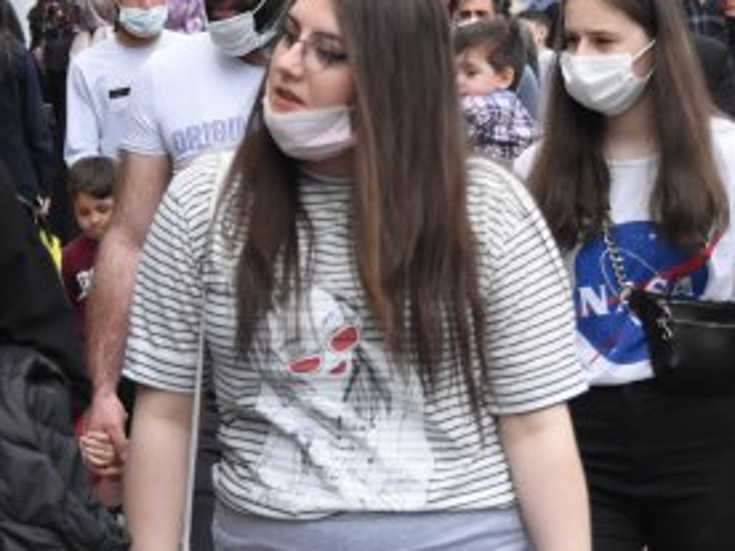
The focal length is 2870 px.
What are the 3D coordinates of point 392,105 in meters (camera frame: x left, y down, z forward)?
(-0.03, -0.23, 3.82)

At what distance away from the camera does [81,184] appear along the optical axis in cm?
882

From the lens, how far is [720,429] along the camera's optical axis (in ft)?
16.9

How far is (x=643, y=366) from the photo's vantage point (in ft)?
16.7

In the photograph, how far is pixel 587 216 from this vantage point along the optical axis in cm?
525

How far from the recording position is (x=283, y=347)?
12.5 ft

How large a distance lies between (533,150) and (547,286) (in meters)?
1.50

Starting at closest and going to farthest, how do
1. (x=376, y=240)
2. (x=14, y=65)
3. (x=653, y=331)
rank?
1. (x=376, y=240)
2. (x=653, y=331)
3. (x=14, y=65)

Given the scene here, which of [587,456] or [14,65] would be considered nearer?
[587,456]

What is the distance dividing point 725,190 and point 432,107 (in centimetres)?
147

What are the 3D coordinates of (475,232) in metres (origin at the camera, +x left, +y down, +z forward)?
(-0.15, -0.06, 3.86)

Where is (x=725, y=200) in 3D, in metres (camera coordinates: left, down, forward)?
(-0.65, -0.13, 5.18)

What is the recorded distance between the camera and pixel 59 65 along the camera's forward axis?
15482mm

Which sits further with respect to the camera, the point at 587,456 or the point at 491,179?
the point at 587,456

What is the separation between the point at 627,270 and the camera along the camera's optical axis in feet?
16.9

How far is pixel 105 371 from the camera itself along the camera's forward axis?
19.0ft

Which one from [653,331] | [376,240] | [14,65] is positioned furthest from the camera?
[14,65]

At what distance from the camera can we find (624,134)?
530cm

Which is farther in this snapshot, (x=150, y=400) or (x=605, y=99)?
(x=605, y=99)

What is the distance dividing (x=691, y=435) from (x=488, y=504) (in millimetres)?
1377

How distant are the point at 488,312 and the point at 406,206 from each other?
0.60ft

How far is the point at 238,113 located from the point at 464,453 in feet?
6.50

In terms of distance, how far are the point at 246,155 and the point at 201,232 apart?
130mm
